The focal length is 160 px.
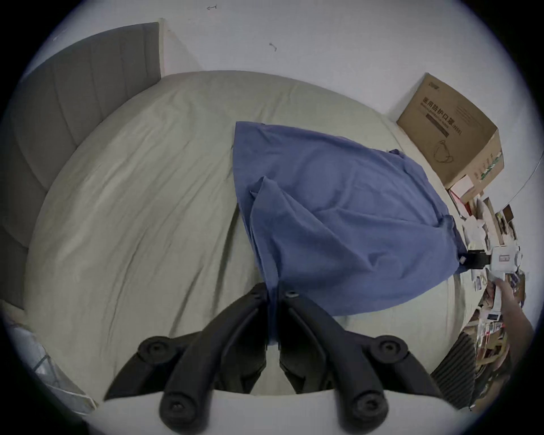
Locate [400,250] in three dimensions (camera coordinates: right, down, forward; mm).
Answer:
(213, 53, 210)

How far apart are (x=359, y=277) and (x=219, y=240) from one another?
174 millimetres

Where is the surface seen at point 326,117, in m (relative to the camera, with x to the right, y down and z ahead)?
(0.160, -0.297, 0.399)

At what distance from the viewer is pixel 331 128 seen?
14.27 inches

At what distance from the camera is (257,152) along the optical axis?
25.0 centimetres

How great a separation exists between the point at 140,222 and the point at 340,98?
2.958ft

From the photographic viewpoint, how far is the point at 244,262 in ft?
0.54

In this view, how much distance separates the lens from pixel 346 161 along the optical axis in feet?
0.93

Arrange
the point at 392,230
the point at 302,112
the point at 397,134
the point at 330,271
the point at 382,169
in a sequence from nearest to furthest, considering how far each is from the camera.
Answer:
the point at 330,271, the point at 392,230, the point at 382,169, the point at 302,112, the point at 397,134

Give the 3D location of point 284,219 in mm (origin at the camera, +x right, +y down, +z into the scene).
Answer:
(15, 1, 199)

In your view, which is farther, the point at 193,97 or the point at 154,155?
the point at 193,97

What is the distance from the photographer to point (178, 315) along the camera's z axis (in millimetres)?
124

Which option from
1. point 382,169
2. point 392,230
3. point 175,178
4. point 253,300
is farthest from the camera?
point 382,169

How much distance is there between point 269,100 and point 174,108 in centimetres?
26.3

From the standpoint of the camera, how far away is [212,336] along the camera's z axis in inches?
2.08

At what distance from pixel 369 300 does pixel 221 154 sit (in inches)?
11.84

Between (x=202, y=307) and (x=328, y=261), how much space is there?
148 millimetres

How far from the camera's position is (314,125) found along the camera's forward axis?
1.146 feet

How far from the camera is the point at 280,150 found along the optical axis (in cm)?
26.1

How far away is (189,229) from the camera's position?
17.0cm

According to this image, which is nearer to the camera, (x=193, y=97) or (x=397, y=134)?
(x=193, y=97)

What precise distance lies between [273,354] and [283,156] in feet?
0.89

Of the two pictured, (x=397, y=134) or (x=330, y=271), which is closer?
(x=330, y=271)
